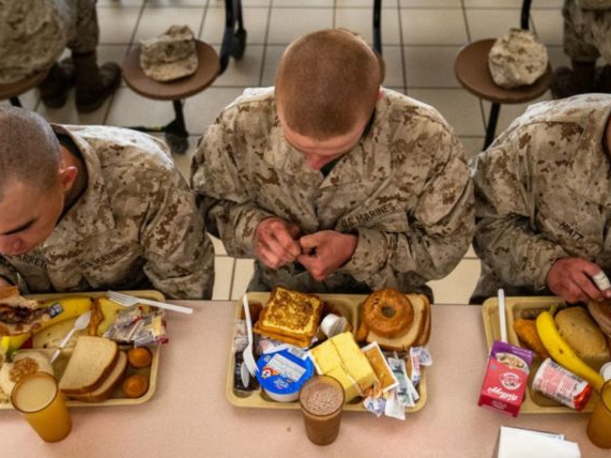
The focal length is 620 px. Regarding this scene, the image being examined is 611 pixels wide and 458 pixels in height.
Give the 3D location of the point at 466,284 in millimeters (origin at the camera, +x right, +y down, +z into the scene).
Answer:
(844, 290, 3237)

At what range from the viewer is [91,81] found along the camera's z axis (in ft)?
13.8

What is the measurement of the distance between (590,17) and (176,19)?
3.07m

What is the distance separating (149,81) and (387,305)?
2.29m

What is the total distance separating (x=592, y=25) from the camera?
337 cm

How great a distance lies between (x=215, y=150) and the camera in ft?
6.27

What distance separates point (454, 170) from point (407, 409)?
0.70 metres

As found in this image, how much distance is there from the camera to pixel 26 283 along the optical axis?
204cm

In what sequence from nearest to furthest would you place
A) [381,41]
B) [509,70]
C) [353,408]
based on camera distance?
[353,408] → [509,70] → [381,41]

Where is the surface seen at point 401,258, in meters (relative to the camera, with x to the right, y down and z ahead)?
(0.31, 0.09, 1.96)

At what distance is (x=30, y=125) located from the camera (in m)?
1.60

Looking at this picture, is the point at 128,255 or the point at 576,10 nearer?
the point at 128,255

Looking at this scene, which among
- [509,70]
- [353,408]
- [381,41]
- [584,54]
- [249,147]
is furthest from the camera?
[381,41]

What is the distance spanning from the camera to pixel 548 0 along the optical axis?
4965mm

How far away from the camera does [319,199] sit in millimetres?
1921

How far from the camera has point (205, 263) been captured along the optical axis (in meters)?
2.04

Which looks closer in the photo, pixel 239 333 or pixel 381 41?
pixel 239 333

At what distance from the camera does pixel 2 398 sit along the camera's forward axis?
164cm

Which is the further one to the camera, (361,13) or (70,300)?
(361,13)

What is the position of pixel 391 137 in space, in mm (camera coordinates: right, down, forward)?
(249, -266, 1796)

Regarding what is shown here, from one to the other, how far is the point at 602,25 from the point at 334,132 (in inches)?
96.4

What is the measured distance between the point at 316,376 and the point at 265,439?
20 cm

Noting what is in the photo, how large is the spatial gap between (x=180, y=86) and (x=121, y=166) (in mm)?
1681
